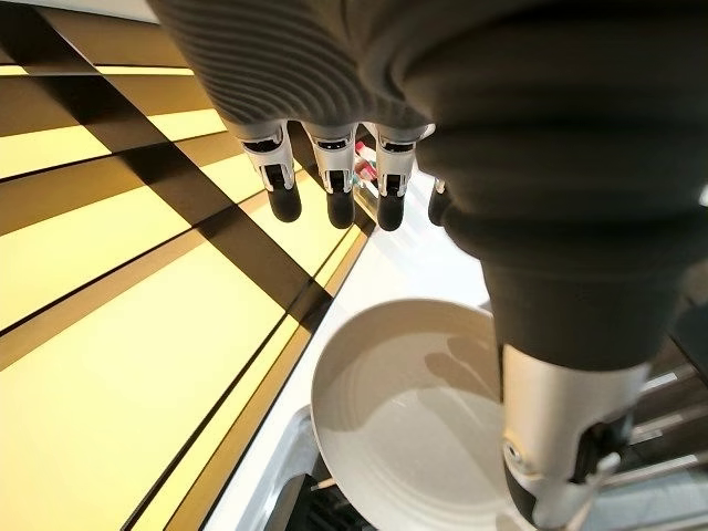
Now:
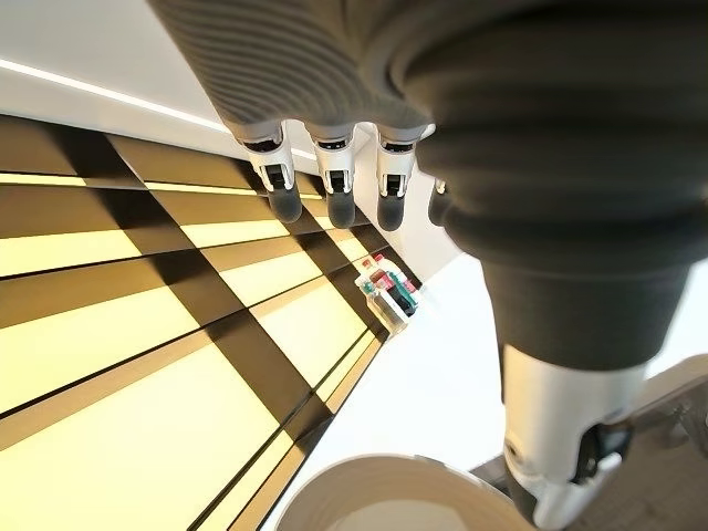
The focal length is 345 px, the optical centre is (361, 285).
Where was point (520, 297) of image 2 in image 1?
on the gripper
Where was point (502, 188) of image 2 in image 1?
on the gripper
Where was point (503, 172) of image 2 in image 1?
on the gripper
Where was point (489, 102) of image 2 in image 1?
on the gripper
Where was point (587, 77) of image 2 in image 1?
on the gripper
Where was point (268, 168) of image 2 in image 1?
on the gripper
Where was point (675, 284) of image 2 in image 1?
on the gripper
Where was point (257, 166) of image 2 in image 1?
on the gripper
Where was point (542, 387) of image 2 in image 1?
on the gripper
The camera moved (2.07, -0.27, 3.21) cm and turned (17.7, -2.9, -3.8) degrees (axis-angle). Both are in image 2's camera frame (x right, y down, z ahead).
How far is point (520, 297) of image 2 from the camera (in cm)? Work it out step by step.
Same point in image 1: it moves with the camera, so can't triangulate
Depth by eye ≈ 6.1 cm
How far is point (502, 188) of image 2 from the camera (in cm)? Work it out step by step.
Same point in image 1: it moves with the camera, so can't triangulate
Depth by eye ≈ 5.5 cm
